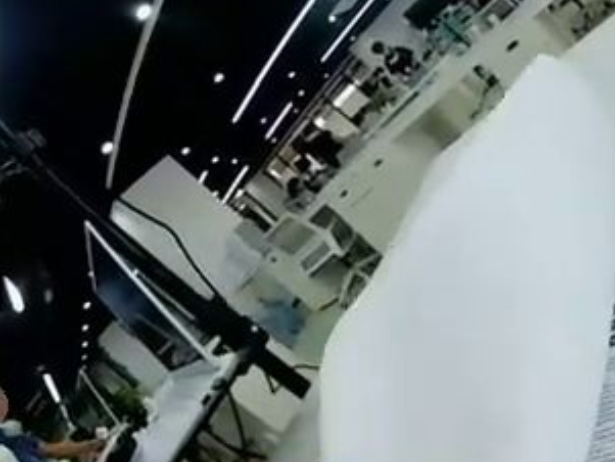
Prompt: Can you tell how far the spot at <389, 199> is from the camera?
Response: ~271.0 centimeters.

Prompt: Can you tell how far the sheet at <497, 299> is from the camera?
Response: ~36.8 centimeters.

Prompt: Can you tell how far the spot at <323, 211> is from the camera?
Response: ~333.4 centimeters.

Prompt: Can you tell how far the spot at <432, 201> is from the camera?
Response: ~82.7 centimeters.

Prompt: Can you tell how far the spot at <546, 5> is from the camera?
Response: ~170.5 centimeters.

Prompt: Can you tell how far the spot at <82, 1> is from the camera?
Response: ~242.3 centimeters.

